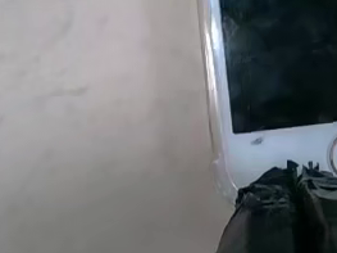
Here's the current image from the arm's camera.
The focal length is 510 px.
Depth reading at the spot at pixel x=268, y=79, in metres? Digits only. 0.104
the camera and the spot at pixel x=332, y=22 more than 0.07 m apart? yes
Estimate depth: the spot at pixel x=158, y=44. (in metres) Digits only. 0.112
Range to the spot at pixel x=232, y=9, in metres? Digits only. 0.106
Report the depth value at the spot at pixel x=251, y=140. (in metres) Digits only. 0.104
